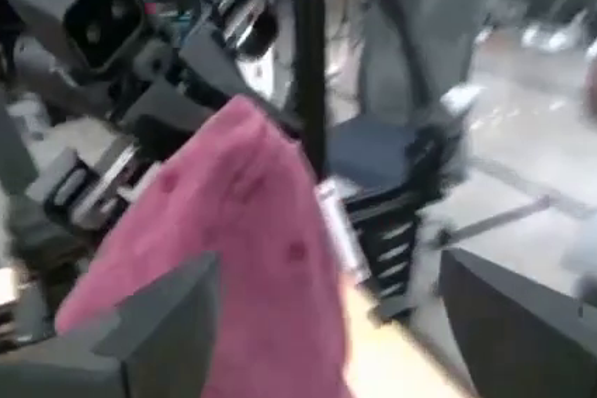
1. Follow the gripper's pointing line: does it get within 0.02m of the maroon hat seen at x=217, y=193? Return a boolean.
false
